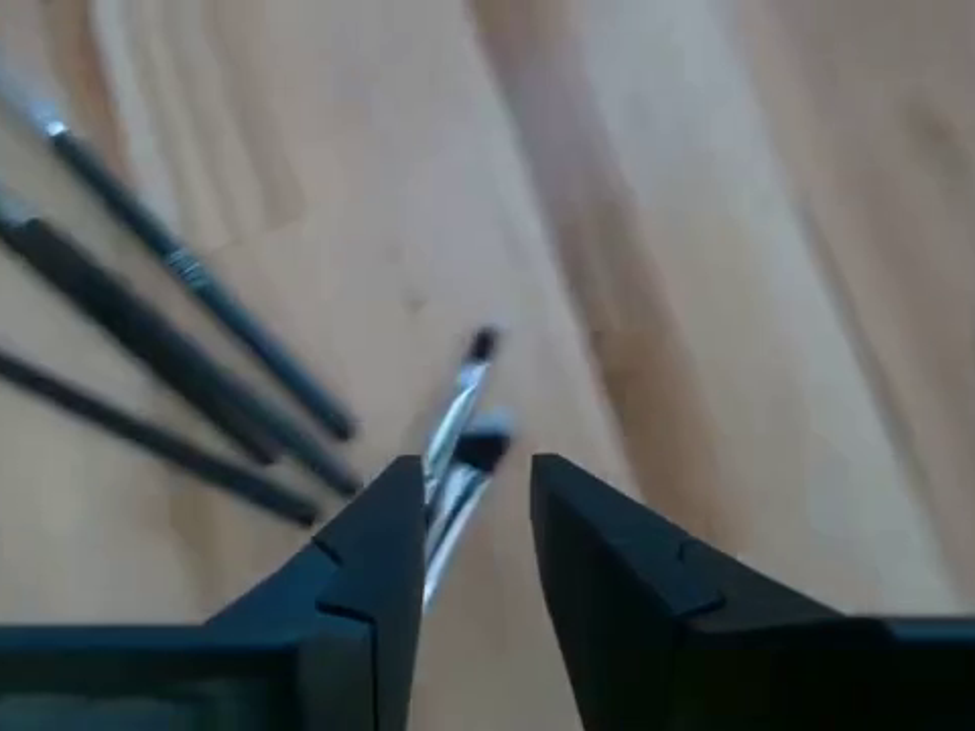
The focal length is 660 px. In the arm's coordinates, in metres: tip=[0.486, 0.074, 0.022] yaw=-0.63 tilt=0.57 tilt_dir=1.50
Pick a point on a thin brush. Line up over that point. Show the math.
Thin brush: at (456, 407)
Going straight down, the gripper lands at: (514, 472)
Offset right in the picture: about -0.011 m
Offset up in the picture: about 0.013 m
Picture right, in the arm's axes = (cos(yaw), sin(yaw)) = (cos(-0.63), sin(-0.63)) = (0.808, -0.589)
Picture up, in the arm's axes = (-sin(yaw), cos(yaw)) = (0.589, 0.808)
Move = offset right * picture right + offset up * picture up = -0.011 * (0.808, -0.589) + 0.013 * (0.589, 0.808) = (-0.001, 0.017) m
Target = tip + move = (0.486, 0.074) + (-0.001, 0.017) = (0.485, 0.091) m
Length of the move = sqrt((-0.001)^2 + 0.017^2) = 0.017 m
Lined up before moving (within 0.02 m)? 0.017 < 0.02, so yes
